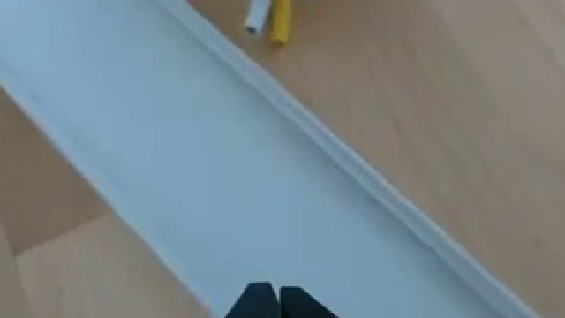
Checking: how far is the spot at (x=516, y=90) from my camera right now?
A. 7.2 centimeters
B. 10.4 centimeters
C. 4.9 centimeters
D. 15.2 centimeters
D.
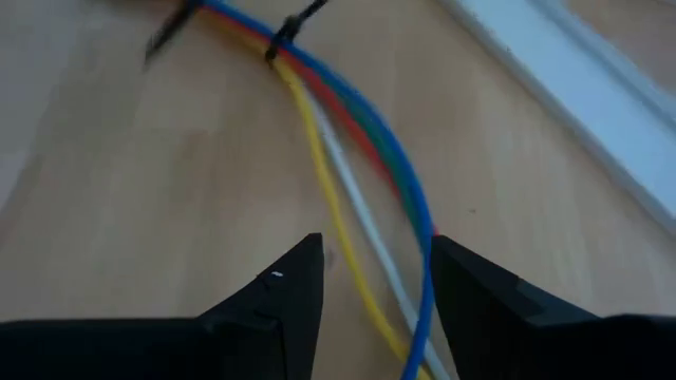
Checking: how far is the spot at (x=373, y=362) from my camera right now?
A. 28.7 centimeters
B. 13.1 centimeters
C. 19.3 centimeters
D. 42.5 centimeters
B.
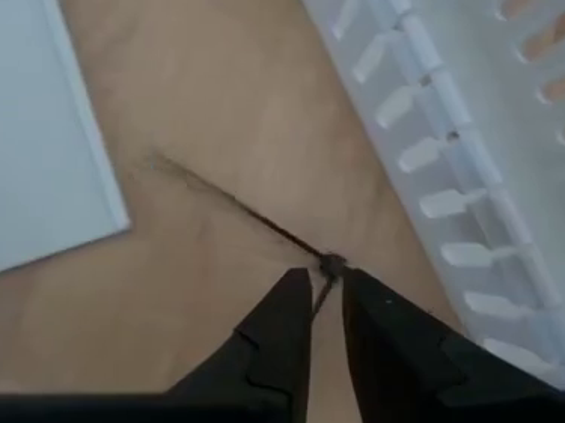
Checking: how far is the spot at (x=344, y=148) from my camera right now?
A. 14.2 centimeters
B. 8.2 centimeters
A.
